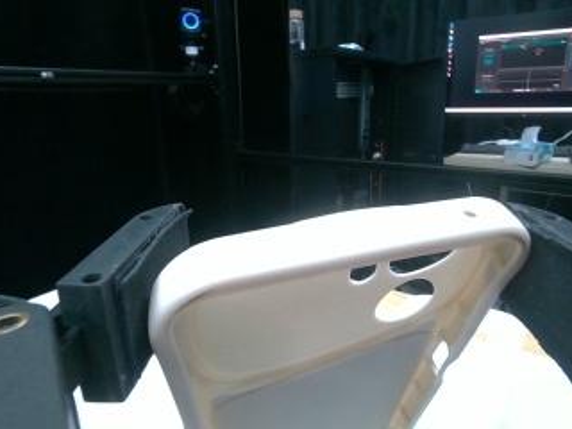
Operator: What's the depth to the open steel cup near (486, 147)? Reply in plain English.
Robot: This image doesn't seem to have an open steel cup in it.
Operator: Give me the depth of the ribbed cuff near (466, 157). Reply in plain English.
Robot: I can't spot any ribbed cuff.
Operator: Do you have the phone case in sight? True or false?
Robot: true
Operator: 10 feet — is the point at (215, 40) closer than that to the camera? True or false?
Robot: true
